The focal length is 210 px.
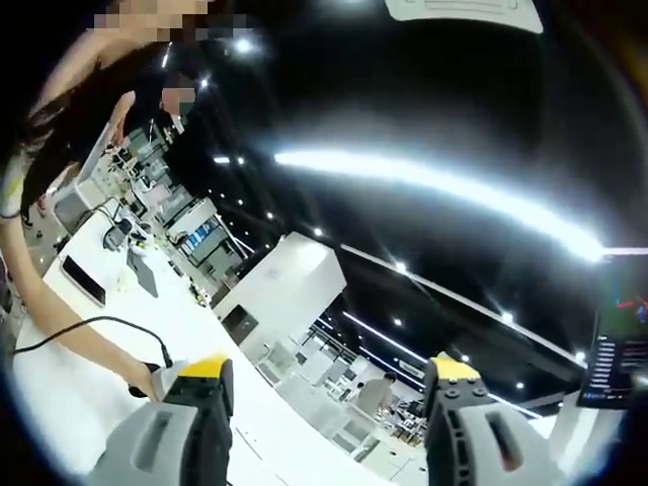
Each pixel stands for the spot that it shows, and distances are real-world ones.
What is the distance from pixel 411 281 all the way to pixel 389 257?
578 millimetres

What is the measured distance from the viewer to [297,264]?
3531 millimetres

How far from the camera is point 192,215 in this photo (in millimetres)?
4972

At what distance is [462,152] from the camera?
55.89 inches

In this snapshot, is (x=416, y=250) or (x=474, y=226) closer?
(x=474, y=226)

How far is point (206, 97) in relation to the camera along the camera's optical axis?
2.852 metres

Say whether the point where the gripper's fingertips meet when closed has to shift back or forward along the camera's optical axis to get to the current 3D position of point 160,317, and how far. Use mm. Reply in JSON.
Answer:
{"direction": "forward", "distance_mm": 459}

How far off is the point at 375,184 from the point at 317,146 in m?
0.889

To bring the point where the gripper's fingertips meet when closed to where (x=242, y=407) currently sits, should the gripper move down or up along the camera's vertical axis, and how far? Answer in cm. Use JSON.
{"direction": "down", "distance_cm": 45.7}

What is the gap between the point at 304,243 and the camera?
3835 millimetres

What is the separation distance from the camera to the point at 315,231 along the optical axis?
12.754ft

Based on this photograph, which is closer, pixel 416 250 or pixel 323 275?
pixel 416 250

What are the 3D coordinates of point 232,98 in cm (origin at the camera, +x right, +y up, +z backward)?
(-158.6, 266.5, -257.0)

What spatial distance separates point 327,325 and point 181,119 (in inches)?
280.26

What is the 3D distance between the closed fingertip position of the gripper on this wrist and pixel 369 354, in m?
6.388

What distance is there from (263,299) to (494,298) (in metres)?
3.398

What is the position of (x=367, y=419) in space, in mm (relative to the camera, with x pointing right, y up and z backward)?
(414, -1679, -1713)

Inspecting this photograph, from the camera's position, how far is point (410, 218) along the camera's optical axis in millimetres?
2425

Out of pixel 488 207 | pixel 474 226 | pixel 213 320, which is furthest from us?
pixel 474 226

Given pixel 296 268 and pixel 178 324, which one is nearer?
pixel 178 324

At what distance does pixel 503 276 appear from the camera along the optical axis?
6.359 feet

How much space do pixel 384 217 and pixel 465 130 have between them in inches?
62.16

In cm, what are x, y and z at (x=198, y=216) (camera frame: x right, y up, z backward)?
(-355.9, 115.3, -508.5)

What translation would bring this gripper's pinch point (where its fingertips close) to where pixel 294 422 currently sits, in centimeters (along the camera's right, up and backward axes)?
(-16.3, -70.7, -63.2)

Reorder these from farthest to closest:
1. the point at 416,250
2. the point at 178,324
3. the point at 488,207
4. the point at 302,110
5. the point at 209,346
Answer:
the point at 416,250 > the point at 302,110 > the point at 488,207 > the point at 209,346 > the point at 178,324

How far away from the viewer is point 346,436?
162.5cm

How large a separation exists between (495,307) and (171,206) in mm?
7556
